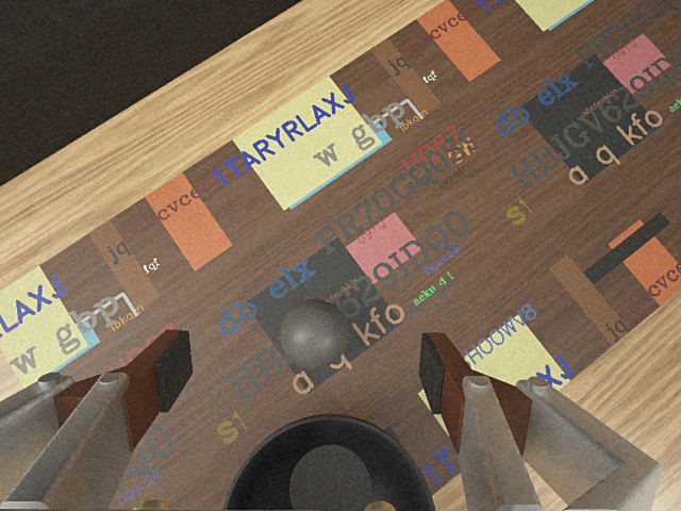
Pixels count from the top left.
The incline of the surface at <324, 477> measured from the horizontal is 0 deg.
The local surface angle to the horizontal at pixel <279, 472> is 46 deg.
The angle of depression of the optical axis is 80 deg.
